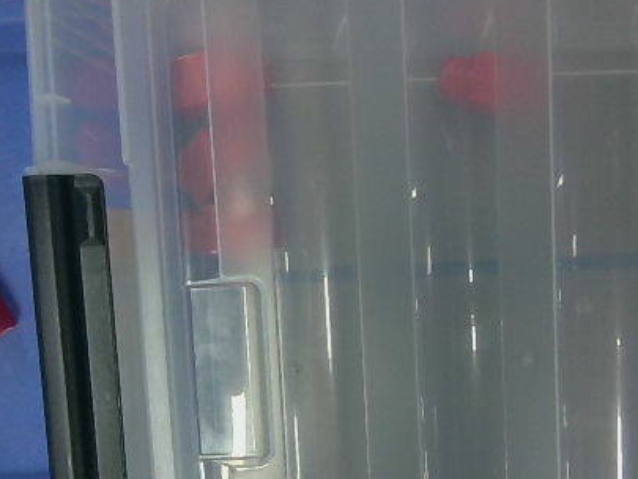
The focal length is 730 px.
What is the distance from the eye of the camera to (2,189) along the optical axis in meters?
0.493

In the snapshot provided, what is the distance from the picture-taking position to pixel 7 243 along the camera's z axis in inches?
19.45

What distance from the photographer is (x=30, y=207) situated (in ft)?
1.034

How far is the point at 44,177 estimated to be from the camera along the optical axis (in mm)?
314

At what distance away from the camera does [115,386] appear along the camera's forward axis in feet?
1.077

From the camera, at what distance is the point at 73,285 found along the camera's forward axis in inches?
12.56

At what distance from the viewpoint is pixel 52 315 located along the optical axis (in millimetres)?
316
